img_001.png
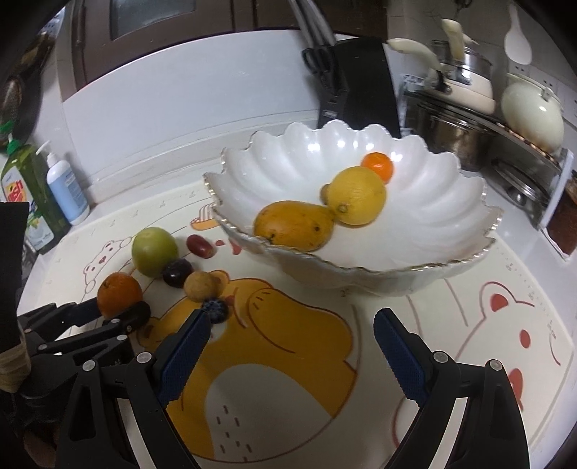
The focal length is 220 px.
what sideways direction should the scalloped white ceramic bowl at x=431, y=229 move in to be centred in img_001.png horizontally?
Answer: left
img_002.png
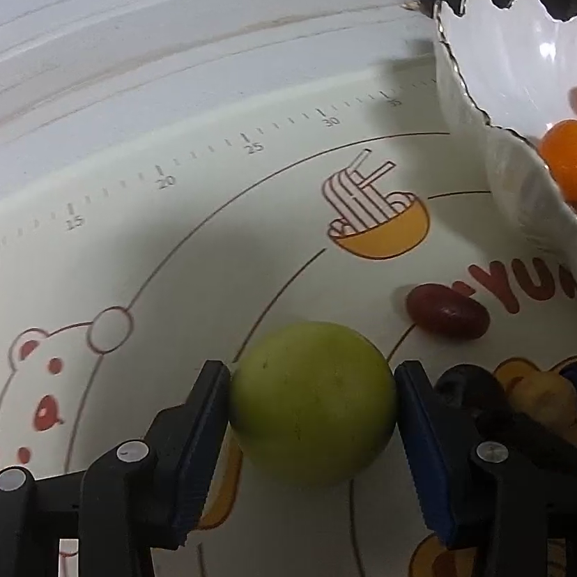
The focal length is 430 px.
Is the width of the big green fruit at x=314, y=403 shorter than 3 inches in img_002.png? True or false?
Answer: true
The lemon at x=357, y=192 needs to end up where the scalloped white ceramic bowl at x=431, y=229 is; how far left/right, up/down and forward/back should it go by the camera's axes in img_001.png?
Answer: 3.6 inches to the right, then 1.0 inches down, then 0.9 inches forward
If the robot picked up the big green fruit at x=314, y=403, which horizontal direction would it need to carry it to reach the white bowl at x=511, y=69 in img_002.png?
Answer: right
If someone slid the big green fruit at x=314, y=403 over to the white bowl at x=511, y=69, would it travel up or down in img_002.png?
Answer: up
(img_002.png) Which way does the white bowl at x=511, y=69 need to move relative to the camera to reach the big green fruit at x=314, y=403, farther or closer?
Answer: closer
